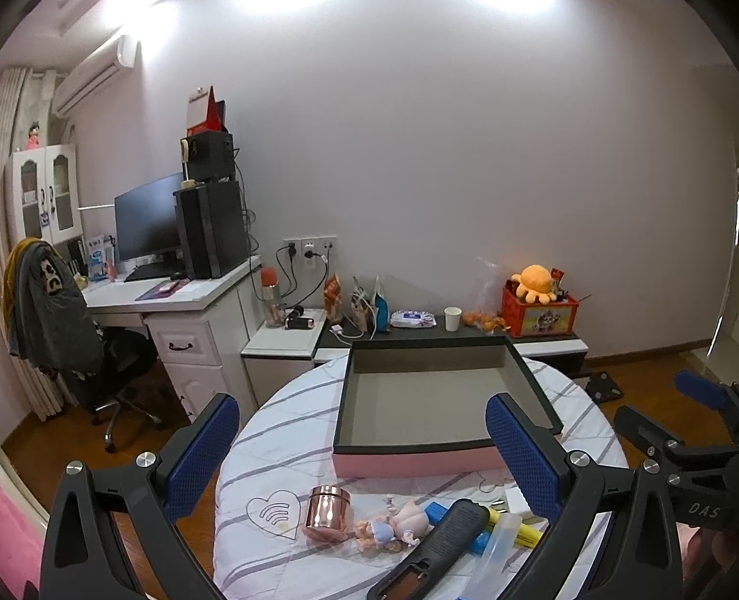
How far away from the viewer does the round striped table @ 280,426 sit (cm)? 39.1
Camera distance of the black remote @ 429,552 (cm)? 20.0
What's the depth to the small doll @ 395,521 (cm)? 23.4
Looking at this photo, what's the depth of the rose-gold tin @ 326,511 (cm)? 23.6
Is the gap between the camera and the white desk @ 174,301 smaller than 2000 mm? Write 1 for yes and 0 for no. 1
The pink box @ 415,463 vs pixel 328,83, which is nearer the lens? pink box @ 415,463
